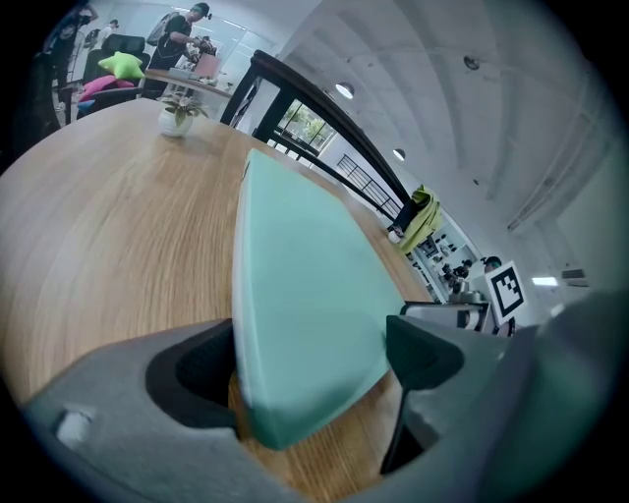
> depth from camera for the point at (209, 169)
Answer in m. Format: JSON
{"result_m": 0.18}
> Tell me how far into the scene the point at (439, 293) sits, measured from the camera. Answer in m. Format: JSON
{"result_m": 1.15}
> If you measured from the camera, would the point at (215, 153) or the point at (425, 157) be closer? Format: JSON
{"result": "point at (215, 153)"}
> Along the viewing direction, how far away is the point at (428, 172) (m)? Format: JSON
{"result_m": 4.37}
